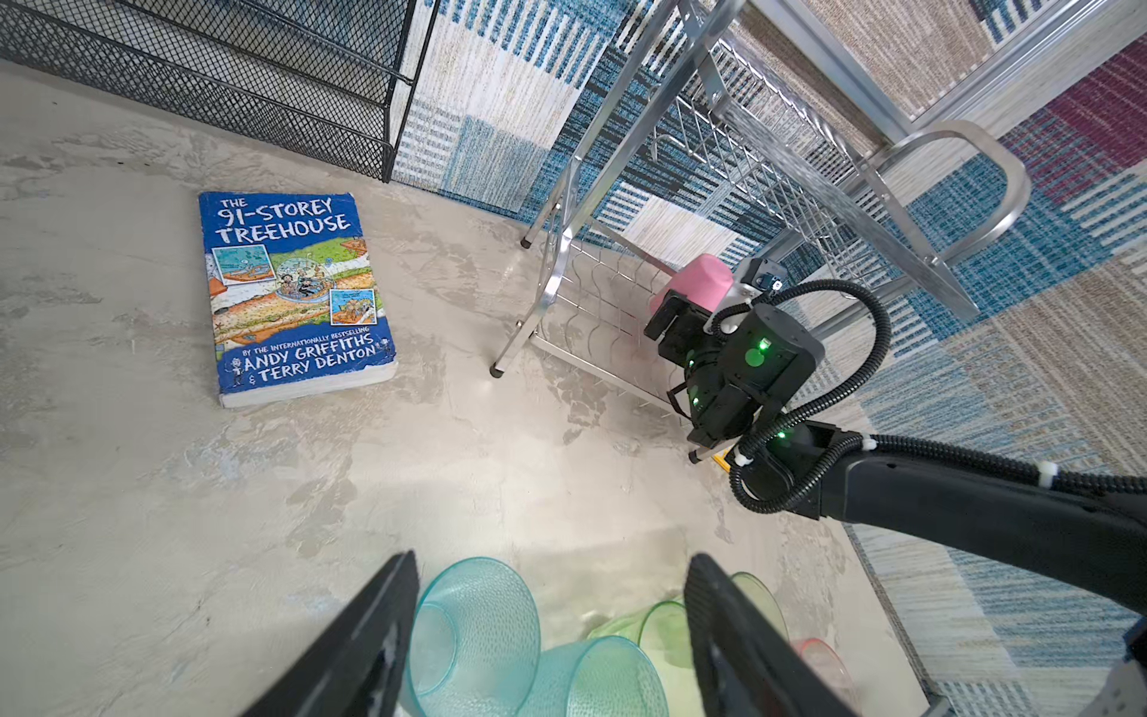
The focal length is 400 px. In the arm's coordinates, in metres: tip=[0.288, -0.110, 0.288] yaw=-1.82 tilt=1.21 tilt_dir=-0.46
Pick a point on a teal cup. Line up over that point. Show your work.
Teal cup: at (567, 691)
Going straight down, the gripper lands at: (350, 661)
Offset right in the picture ~ 0.107 m
Offset up in the picture ~ -0.017 m
Picture right, in the arm's axes = (cos(yaw), sin(yaw)) = (cos(-1.82), sin(-1.82)) = (-0.247, -0.969)
Picture up, in the arm's axes = (-sin(yaw), cos(yaw)) = (0.969, -0.247)
Move = offset right * picture right + offset up * picture up = 0.107 * (-0.247, -0.969) + (-0.017) * (0.969, -0.247) = (-0.043, -0.099) m
Goal = tip + move = (0.288, -0.110) + (-0.043, -0.099) = (0.245, -0.209) m
Length of the move = sqrt((-0.043)**2 + (-0.099)**2) = 0.108 m
Lined up already (within 0.02 m)? 0.108 >= 0.02, so no
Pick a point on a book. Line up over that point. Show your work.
Book: at (300, 327)
Going straight down, the gripper lands at: (350, 661)
Offset right in the picture ~ -0.108 m
Offset up in the picture ~ 0.214 m
Picture right, in the arm's axes = (cos(yaw), sin(yaw)) = (cos(-1.82), sin(-1.82)) = (-0.247, -0.969)
Picture up, in the arm's axes = (-sin(yaw), cos(yaw)) = (0.969, -0.247)
Move = offset right * picture right + offset up * picture up = -0.108 * (-0.247, -0.969) + 0.214 * (0.969, -0.247) = (0.234, 0.052) m
Goal = tip + move = (0.288, -0.110) + (0.234, 0.052) = (0.522, -0.058) m
Length of the move = sqrt(0.234**2 + 0.052**2) = 0.240 m
Lined up already (within 0.02 m)? 0.240 >= 0.02, so no
